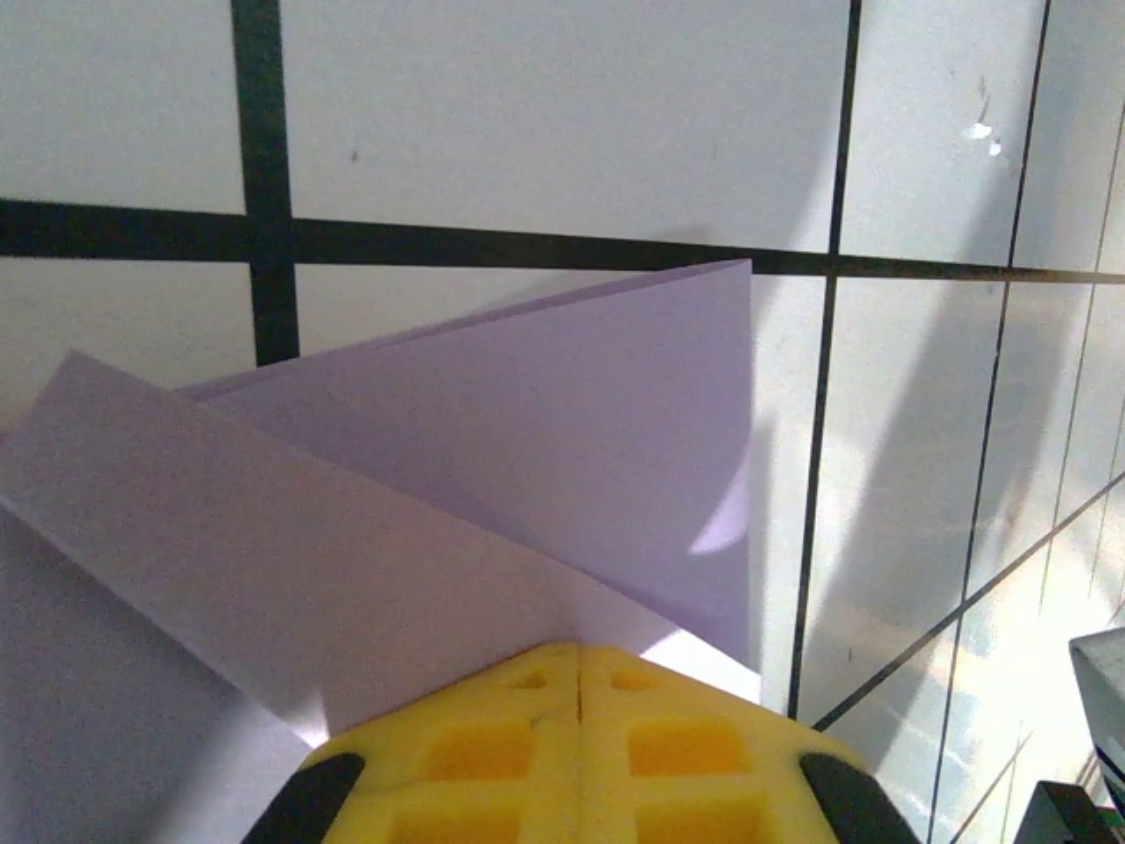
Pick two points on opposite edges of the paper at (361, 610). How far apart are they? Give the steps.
True size ≈ 2.5 cm
Opposite edges: (306, 738), (410, 498)
Size in pixels = √((410 - 306)² + (738 - 498)²) = 262 px
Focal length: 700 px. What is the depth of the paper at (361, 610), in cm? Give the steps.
Depth = focal length × true size / size in pixels = 700 × 2.5 / 262 = 6.7 cm
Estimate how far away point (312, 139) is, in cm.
6.1
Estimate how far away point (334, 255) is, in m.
0.06
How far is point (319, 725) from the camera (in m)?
0.07
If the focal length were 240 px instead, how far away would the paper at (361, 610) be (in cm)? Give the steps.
Depth = focal length × true size / size in pixels = 240 × 2.5 / 262 = 2.3 cm
